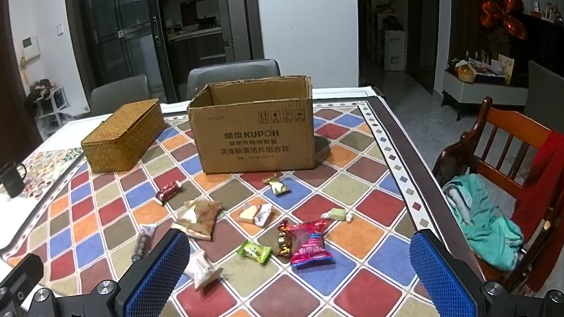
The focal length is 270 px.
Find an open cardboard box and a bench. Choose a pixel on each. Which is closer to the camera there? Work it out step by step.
Open cardboard box: pixel (253, 134), depth ≈ 48.7 cm
Bench: pixel (490, 168), depth ≈ 63.6 cm
Depths: 48.7 < 63.6
Answer: open cardboard box
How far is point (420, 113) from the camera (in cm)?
241.0
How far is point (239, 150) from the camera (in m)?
0.508
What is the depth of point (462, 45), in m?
2.173
